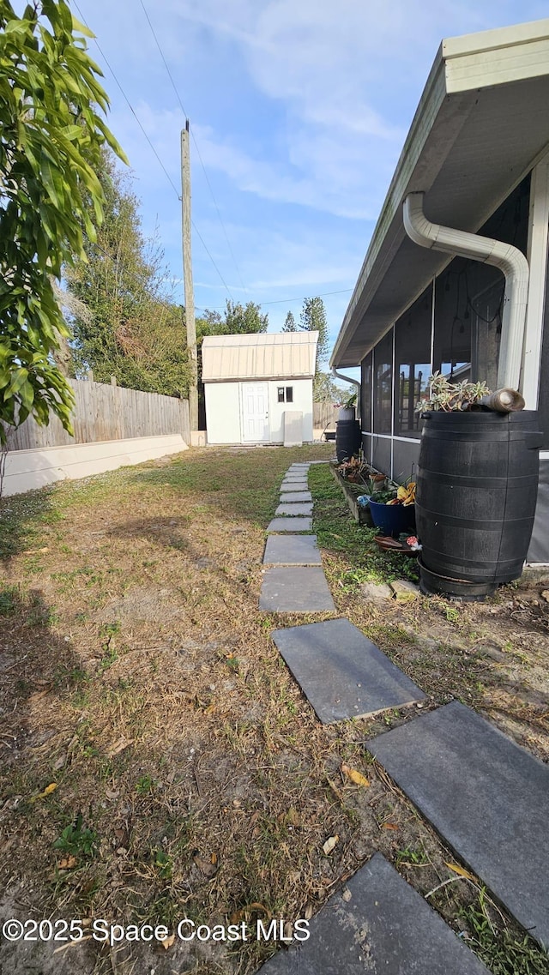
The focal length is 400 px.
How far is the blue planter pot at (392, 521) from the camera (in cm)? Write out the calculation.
Edges: (371, 518), (415, 518)
True size ≈ 35.6 cm
Size in pixels = 415 − 371 = 44 px
Depth = focal length × true size ÷ size in pixels = 400 × 35.6 ÷ 44 = 323.6 cm
